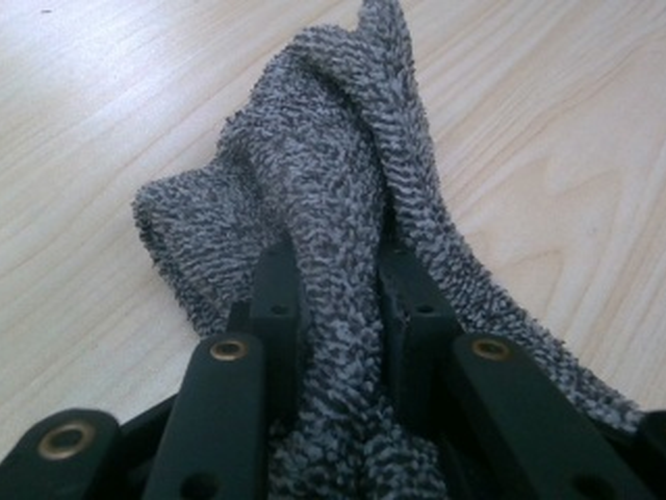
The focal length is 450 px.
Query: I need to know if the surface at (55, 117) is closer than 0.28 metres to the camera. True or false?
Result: True
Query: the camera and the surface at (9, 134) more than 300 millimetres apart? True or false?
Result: False
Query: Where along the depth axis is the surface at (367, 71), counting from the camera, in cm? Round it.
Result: 10 centimetres
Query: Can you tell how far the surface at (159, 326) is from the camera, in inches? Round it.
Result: 5 inches
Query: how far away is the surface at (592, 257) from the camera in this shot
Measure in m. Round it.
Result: 0.15 metres
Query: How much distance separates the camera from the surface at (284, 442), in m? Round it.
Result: 0.08 metres
